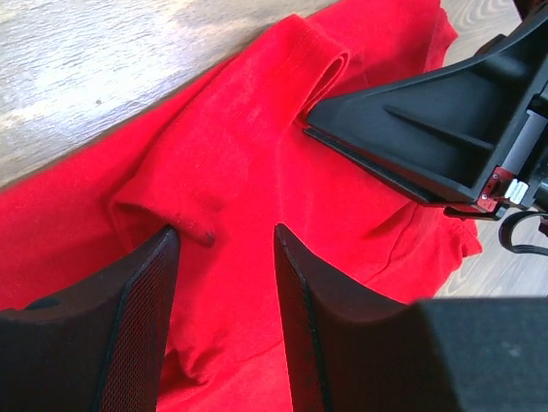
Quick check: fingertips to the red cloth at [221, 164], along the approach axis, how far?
24mm
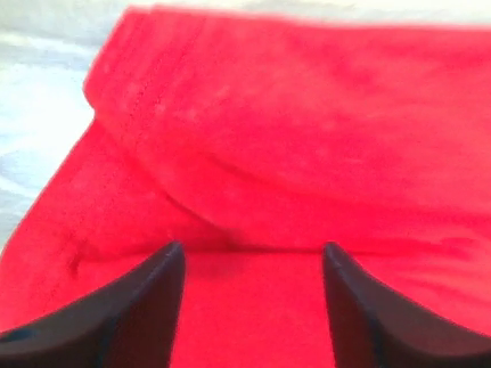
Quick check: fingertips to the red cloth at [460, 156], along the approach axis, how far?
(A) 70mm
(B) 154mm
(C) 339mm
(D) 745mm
(A) 70mm
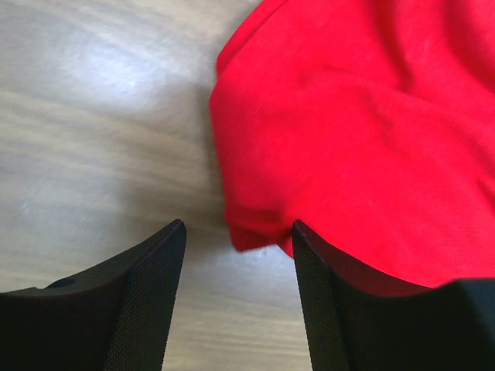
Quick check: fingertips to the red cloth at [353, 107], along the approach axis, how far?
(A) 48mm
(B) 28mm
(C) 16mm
(A) 48mm
